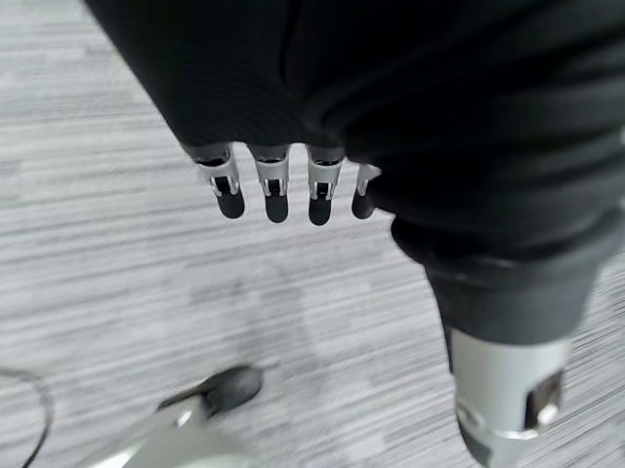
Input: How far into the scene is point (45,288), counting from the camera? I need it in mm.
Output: Approximately 494 mm
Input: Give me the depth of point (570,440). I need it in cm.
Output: Approximately 71.9 cm
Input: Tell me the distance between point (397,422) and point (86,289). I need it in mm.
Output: Approximately 626 mm
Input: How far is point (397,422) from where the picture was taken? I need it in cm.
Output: Approximately 61.5 cm
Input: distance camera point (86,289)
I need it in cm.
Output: Approximately 51.0 cm
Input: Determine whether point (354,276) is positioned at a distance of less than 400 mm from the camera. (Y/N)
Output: N
